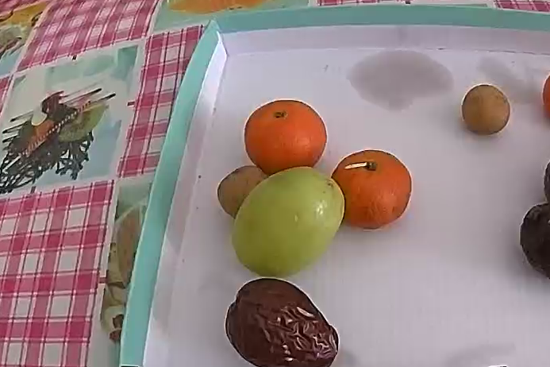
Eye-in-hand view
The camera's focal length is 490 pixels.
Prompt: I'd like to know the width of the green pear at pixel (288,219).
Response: about 3.8 centimetres

